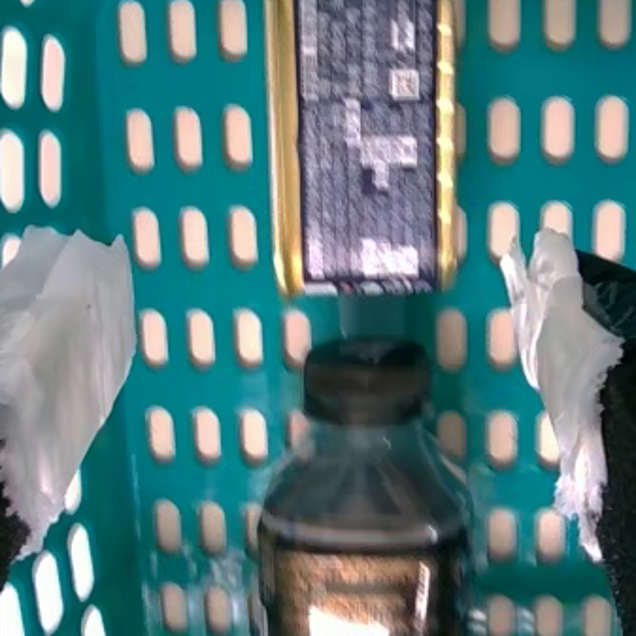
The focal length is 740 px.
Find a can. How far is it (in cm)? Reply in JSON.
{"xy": [368, 123], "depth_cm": 19.5}
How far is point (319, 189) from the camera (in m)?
0.20
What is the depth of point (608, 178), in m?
0.24
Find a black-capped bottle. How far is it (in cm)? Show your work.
Location: (363, 578)
Endpoints: (256, 531), (466, 534)
Size in the image = sqrt((466 - 256)**2 + (534 - 531)**2) = 210 px
True size ~ 6.0 cm
Distance from the camera = focal length * true size / size in the image = 740 * 6.0 / 210 = 21.1 cm
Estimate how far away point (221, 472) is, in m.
0.28
